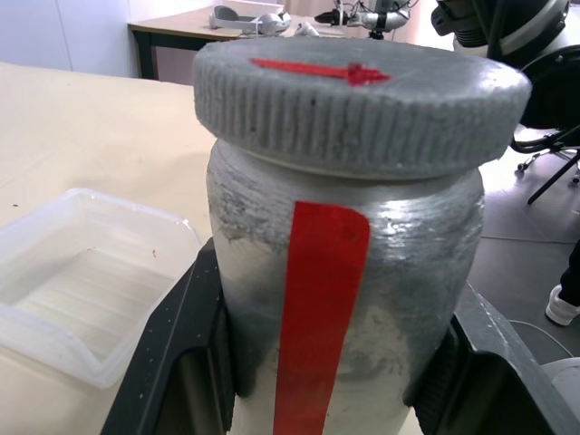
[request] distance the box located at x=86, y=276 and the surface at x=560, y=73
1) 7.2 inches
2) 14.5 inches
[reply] 2
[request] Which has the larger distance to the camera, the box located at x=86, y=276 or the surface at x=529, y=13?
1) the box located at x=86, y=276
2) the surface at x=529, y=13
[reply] 1
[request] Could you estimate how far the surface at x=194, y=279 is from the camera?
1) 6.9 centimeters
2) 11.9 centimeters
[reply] 1
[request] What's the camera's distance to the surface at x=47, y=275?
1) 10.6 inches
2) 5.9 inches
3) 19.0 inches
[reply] 1
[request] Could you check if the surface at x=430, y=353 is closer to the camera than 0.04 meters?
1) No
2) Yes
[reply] 1
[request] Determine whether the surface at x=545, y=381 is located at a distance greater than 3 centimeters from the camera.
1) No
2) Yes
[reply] 2
